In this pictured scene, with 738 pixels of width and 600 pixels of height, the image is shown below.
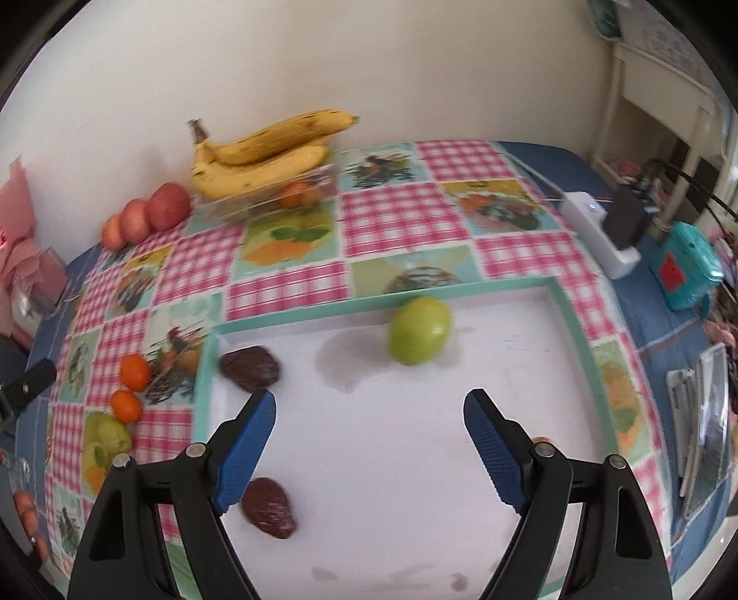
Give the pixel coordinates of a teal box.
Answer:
(687, 273)

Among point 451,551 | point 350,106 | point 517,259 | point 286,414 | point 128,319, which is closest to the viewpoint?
point 451,551

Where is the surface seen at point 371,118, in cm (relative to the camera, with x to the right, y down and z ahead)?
(0.6, -30.5, 35.8)

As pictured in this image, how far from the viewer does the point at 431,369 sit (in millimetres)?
202

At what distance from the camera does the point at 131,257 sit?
0.349m

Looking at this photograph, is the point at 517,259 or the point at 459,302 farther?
the point at 517,259

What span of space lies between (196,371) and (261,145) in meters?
0.265

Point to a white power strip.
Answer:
(600, 231)

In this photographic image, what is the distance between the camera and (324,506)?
159mm

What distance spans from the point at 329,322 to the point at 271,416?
0.126m

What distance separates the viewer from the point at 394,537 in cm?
14.3

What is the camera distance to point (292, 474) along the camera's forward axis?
0.173 metres

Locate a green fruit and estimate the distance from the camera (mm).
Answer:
(420, 330), 182 mm

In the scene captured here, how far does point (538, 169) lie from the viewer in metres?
0.331

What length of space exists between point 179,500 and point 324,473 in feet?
0.459

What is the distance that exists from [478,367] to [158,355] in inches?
12.19

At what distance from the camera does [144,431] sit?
0.199 m

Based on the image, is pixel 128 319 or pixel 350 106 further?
pixel 350 106

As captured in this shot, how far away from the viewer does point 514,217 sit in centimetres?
26.8

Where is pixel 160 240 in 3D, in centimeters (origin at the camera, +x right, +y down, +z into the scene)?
(-33.6, -12.5, 35.7)
